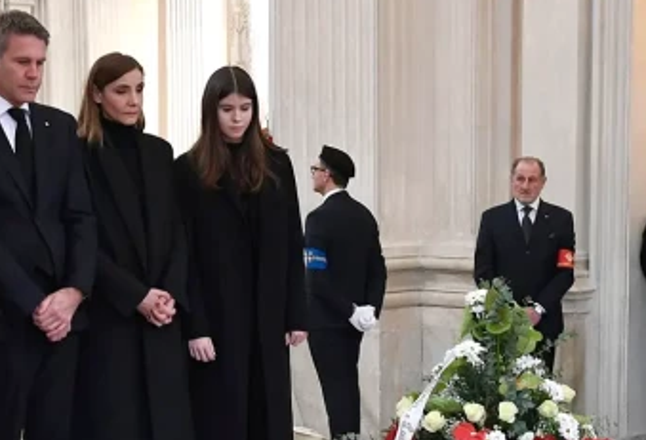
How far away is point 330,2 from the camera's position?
29.0 ft

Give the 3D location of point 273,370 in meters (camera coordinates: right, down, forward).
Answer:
(-0.19, 0.57, 5.52)

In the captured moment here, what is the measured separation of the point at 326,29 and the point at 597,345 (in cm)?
251

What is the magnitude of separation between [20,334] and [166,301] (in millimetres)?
566

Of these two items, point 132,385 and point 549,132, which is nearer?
point 132,385

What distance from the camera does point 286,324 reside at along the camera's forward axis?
5613mm

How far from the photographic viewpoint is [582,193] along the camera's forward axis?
8.48 meters

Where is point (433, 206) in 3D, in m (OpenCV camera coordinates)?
(0.68, -0.08, 8.86)

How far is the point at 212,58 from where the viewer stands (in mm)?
19793

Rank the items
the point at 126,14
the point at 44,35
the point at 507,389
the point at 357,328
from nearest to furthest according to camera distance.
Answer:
the point at 44,35 < the point at 507,389 < the point at 357,328 < the point at 126,14

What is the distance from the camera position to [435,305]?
880cm

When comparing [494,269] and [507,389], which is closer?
[507,389]

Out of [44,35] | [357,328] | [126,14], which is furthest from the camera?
[126,14]

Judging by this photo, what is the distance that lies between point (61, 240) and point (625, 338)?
4425 millimetres

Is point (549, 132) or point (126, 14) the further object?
point (126, 14)

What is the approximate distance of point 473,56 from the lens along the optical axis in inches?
341

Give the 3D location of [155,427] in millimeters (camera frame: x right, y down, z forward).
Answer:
(-603, 747, 5196)

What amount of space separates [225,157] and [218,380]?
2.76 feet

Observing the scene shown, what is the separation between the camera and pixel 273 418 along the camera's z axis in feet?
18.0

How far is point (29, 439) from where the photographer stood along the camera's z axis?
507cm

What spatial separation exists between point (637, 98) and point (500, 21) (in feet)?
3.10

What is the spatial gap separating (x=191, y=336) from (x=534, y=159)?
10.0 feet

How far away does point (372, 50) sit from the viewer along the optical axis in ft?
28.4
